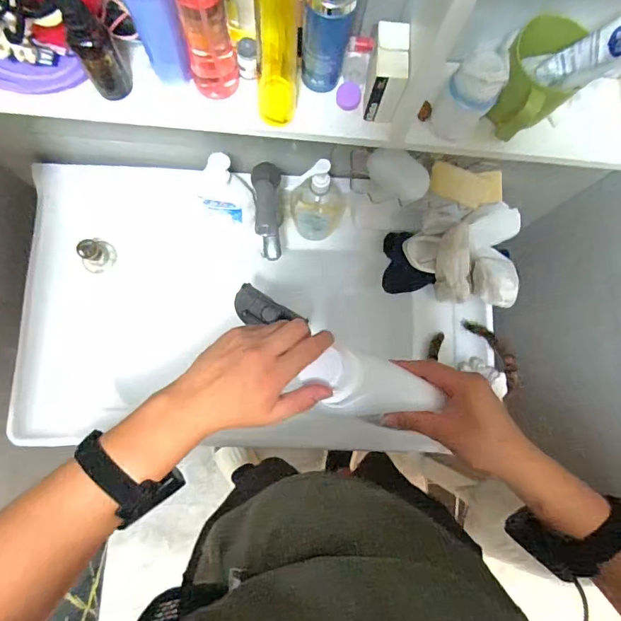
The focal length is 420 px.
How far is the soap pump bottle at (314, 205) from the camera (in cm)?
69.3
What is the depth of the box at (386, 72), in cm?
41.0
